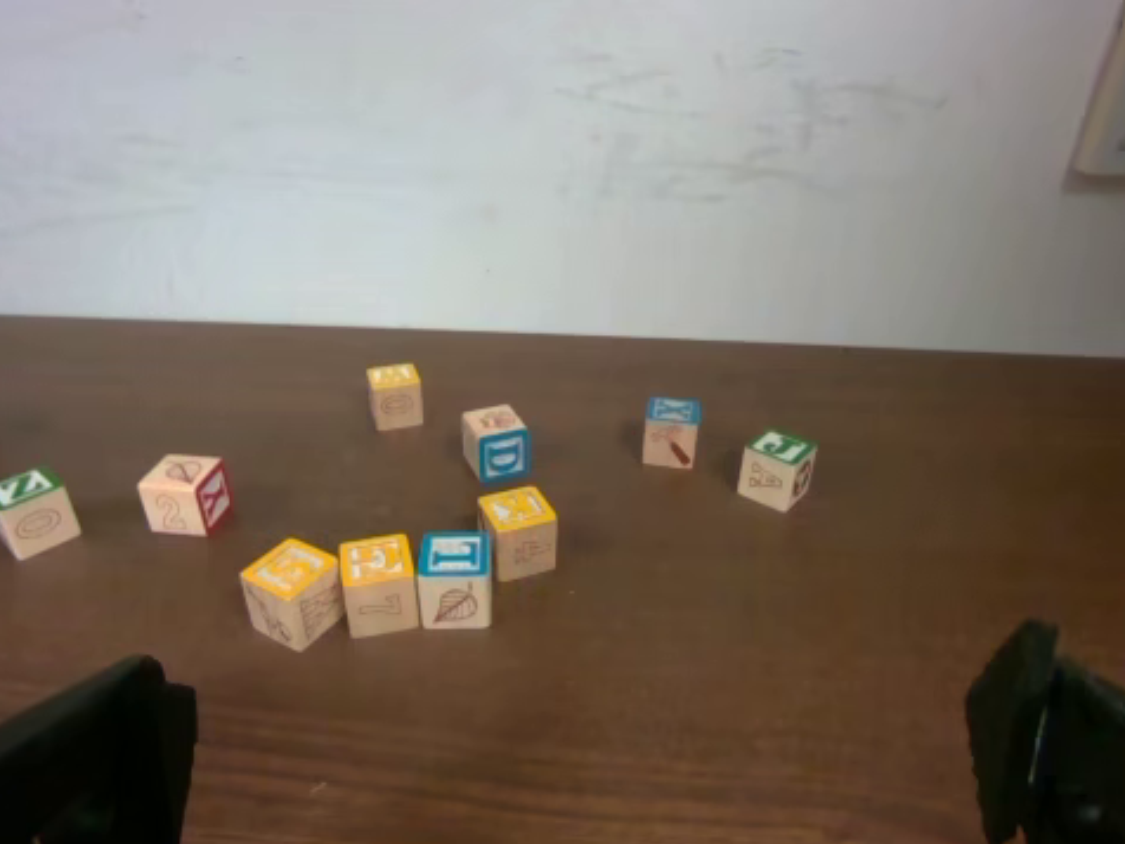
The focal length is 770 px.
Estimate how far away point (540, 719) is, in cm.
30.0
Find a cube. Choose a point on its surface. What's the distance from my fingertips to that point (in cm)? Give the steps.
Where the fingertips would meet: at (547, 705), depth ≈ 9.5 cm
Cube: at (778, 452), depth ≈ 42.2 cm
Forward = object depth - fingertip depth = 42.2 - 9.5 = 32.7 cm
Right of the fingertips ≈ 12.7 cm
Down from the fingertips ≈ -1.9 cm
Straight-line distance = sqrt(forward^2 + right^2 + down^2) = sqrt(32.7^2 + 12.7^2 + (-1.9)^2) = 35.1 cm
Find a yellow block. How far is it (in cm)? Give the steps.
Position in the image: (516, 509)
Edge pixels: (484, 517), (546, 501)
Size in pixels = sqrt((546 - 484)^2 + (517 - 501)^2) = 64 px
Actual size ≈ 3.1 cm
Distance = focal length * actual size / size in pixels = 770 * 3.1 / 64 = 37.3 cm
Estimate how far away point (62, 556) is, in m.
0.383
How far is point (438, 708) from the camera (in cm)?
30.5
